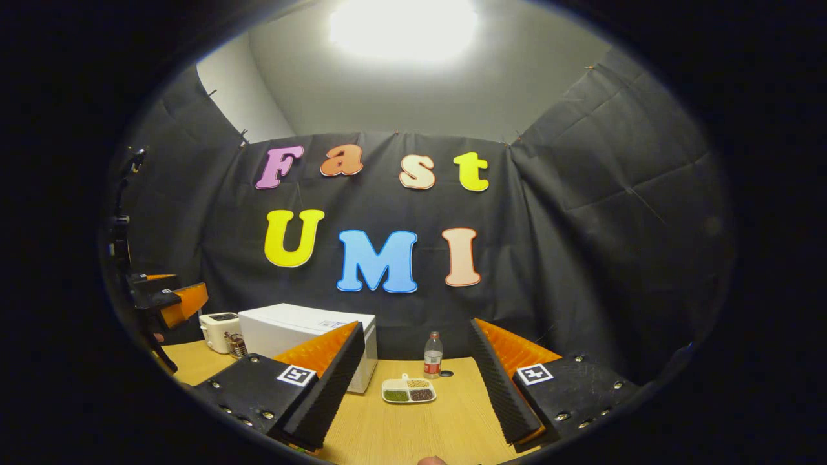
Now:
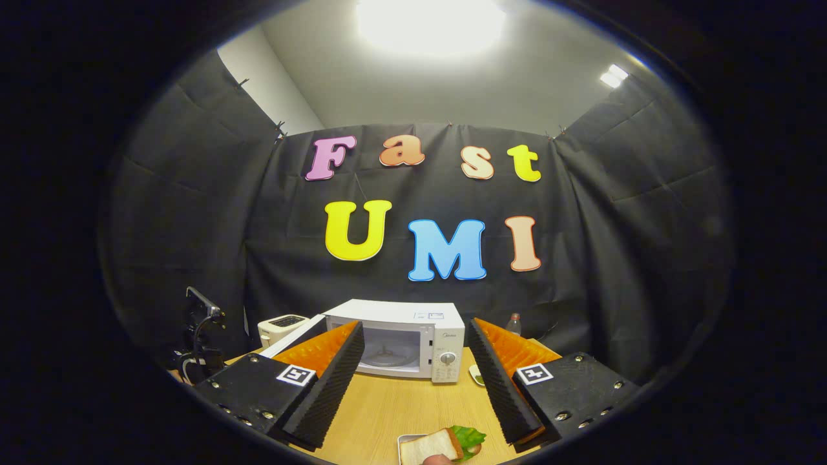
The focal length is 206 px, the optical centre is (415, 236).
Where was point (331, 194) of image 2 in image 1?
[275, 202]
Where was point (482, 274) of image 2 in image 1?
[412, 287]
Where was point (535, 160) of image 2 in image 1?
[485, 168]
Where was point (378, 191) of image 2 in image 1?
[315, 200]
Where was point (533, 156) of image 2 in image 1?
[483, 164]
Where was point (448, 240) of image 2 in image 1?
[377, 251]
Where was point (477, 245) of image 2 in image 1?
[408, 257]
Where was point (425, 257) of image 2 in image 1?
[353, 267]
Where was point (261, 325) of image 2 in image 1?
[201, 318]
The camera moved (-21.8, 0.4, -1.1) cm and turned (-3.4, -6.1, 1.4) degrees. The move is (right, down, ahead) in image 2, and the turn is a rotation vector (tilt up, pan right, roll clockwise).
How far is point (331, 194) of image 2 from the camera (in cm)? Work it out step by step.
In image 1: (275, 202)
Lens distortion: too large to triangulate
Estimated depth ≈ 94.8 cm
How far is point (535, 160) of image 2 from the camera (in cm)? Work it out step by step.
In image 1: (485, 168)
Lens distortion: too large to triangulate
Estimated depth ≈ 100.1 cm
